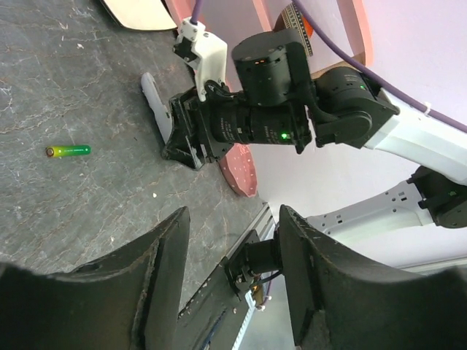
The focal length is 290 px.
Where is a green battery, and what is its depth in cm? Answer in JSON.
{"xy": [80, 149], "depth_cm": 28.3}
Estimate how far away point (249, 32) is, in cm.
78.8
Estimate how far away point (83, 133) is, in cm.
30.5
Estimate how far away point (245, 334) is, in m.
0.50
